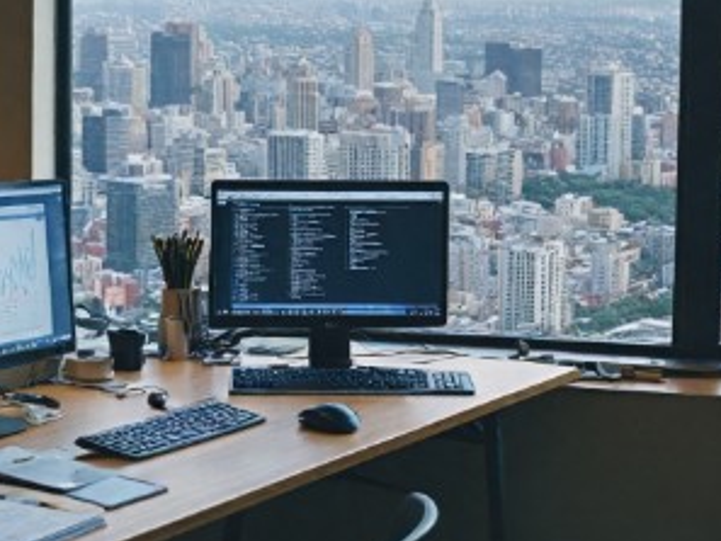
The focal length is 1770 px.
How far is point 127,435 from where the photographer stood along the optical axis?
11.4 ft

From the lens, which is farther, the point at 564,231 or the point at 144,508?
the point at 564,231

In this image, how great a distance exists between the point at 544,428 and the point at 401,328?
48 centimetres

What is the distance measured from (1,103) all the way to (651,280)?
5.75ft

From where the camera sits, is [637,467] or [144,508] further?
[637,467]

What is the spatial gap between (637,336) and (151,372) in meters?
1.28

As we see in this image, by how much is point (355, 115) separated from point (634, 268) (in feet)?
2.70

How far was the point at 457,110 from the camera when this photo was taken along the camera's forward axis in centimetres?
464

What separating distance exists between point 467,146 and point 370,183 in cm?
48

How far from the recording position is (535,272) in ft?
15.2

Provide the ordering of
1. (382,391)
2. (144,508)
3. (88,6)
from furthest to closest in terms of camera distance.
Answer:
(88,6), (382,391), (144,508)

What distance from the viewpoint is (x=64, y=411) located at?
3.76 m

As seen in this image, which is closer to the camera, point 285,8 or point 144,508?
point 144,508

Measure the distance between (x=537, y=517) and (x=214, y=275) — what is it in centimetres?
105

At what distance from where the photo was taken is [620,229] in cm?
460

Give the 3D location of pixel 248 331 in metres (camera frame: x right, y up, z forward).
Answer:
(-0.28, -0.15, 4.38)

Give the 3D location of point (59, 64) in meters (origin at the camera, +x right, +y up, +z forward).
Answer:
(-0.82, 0.56, 4.77)

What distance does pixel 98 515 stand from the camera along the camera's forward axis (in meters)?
2.95

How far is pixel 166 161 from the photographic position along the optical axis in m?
4.75

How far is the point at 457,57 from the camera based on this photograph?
4.63m

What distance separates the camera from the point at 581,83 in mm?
4595

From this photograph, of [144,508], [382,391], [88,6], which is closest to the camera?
[144,508]

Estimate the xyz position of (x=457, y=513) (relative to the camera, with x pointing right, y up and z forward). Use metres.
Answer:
(0.25, -0.62, 4.57)
